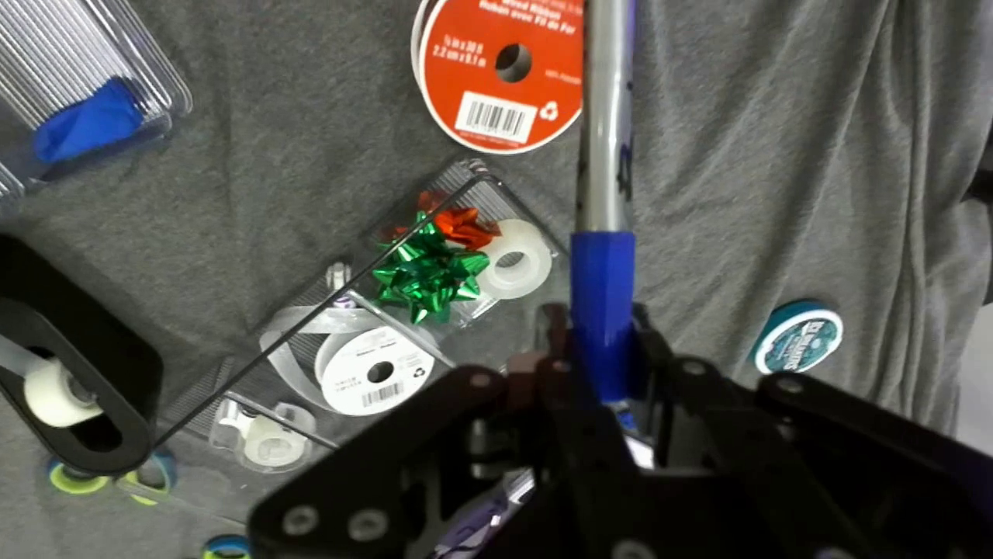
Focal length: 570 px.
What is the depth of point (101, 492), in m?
0.453
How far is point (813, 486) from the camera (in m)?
0.084
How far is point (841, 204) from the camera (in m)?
0.414
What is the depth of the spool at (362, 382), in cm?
41.9
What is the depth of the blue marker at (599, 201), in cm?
14.8
